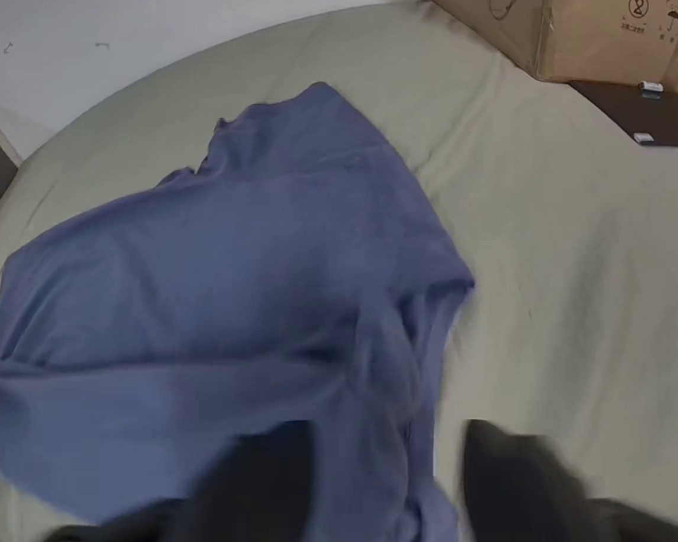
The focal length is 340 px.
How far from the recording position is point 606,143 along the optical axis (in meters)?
0.263

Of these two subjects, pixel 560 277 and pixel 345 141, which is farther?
pixel 345 141

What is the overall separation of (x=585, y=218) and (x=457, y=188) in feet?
0.361

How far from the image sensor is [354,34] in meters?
0.552

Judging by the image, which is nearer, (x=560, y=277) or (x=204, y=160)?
(x=560, y=277)

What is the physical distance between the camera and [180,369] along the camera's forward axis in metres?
0.214

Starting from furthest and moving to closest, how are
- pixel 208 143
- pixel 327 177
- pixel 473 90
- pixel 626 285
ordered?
pixel 208 143
pixel 473 90
pixel 327 177
pixel 626 285

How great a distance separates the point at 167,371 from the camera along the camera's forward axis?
0.214m

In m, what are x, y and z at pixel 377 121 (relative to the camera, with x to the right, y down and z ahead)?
(0.038, -0.161, 0.338)

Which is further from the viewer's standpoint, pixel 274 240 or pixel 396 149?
pixel 396 149

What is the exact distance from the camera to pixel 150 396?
20.7 cm

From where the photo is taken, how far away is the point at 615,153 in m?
0.252

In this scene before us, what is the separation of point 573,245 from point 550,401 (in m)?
0.121

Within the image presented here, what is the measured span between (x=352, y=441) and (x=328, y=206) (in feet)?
0.596

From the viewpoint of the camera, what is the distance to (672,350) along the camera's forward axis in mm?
143

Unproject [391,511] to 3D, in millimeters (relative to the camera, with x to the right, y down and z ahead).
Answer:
(23, 122, 139)

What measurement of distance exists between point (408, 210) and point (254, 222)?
0.429ft

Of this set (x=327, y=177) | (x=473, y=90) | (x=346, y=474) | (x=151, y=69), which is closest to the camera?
(x=346, y=474)

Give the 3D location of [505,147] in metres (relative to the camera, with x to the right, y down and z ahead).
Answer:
(0.156, -0.121, 0.280)

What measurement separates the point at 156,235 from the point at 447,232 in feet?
0.908

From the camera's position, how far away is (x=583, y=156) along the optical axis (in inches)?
10.08

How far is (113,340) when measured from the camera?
0.252m

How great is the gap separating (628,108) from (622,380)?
38.5cm
